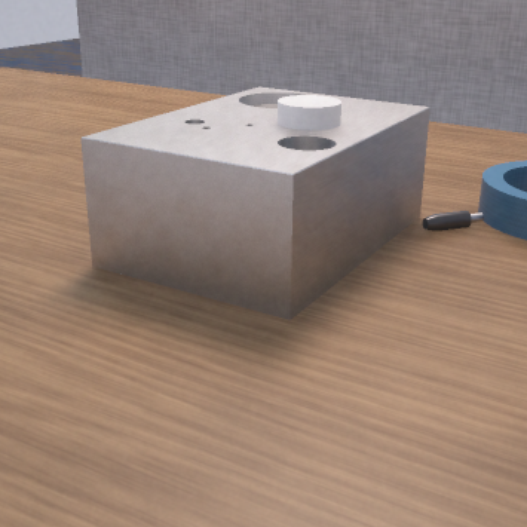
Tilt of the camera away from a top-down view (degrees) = 67
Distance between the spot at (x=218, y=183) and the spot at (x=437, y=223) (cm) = 16.4
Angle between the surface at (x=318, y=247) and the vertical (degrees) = 0
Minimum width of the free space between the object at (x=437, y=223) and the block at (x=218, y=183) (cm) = 1.0
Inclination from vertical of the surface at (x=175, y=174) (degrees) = 0
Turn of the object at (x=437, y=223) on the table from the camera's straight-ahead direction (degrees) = 71
